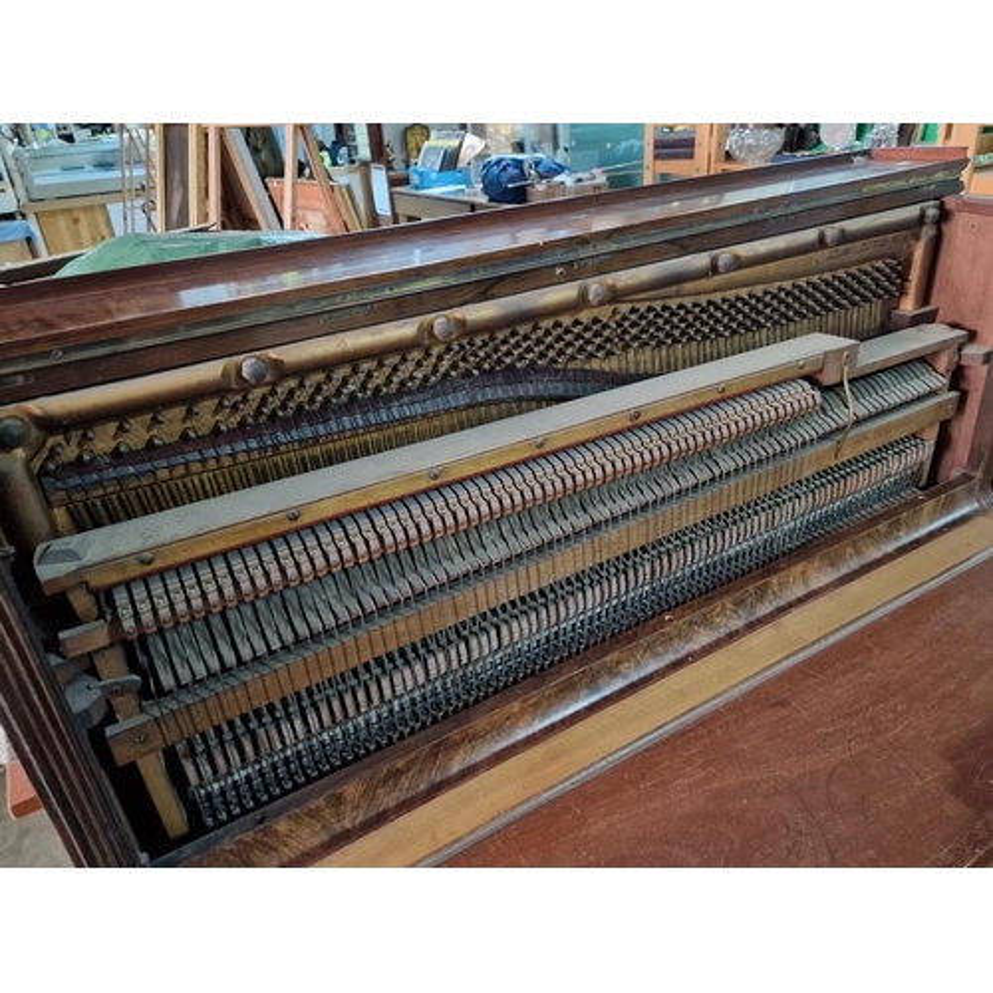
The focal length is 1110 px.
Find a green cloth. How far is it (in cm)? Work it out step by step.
Pixel: (173, 247)
Edges: (60, 269), (318, 235)
Apparent size = √((318 - 60)² + (269 - 235)²) = 260 px
Actual size ≈ 43.6 cm
Distance = focal length · actual size / apparent size = 1110 · 43.6 / 260 = 186.1 cm
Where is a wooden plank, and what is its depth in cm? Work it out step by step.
Pixel: (477, 596)
Edges: (114, 745), (954, 406)
Apparent size = √((954 - 114)² + (745 - 406)²) = 906 px
Actual size ≈ 119.9 cm
Distance = focal length · actual size / apparent size = 1110 · 119.9 / 906 = 146.9 cm
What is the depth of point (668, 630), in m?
1.636
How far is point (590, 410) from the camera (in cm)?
151.3
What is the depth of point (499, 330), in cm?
150.3
